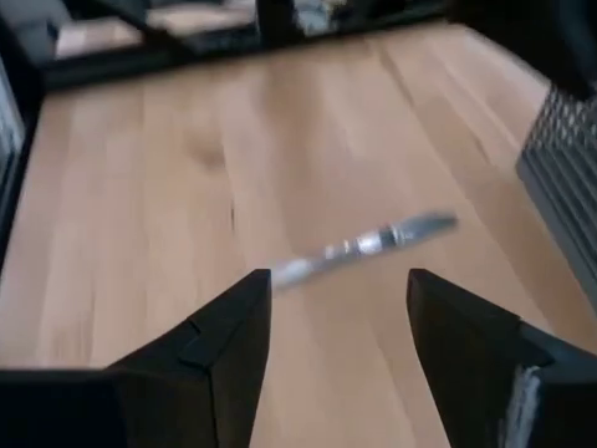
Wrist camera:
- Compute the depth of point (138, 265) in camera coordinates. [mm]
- It's roughly 392 mm from the lens.
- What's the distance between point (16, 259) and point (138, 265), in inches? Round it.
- approx 5 in
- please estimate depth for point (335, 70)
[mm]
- Roughly 563 mm from the viewpoint.
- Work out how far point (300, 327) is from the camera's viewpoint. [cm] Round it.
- Roughly 34 cm from the viewpoint.
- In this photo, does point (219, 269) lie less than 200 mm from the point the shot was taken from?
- no
